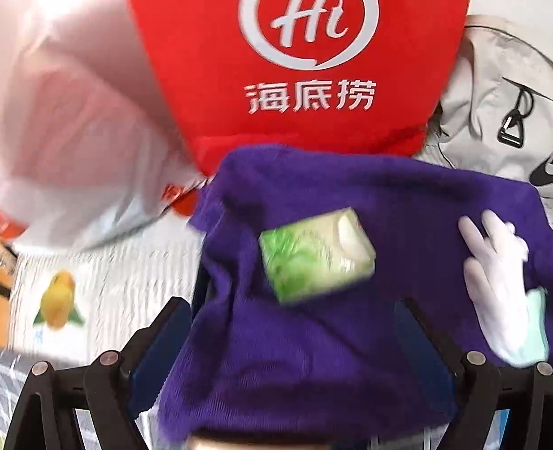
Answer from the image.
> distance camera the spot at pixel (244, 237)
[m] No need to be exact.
Depth: 0.21 m.
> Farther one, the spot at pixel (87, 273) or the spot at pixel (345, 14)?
Probably the spot at pixel (87, 273).
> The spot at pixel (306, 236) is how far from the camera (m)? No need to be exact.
Somewhere near 0.20 m.
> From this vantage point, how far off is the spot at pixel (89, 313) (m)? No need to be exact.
0.21 m, roughly.
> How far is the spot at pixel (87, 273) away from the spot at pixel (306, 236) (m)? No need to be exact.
I'd say 0.22 m.
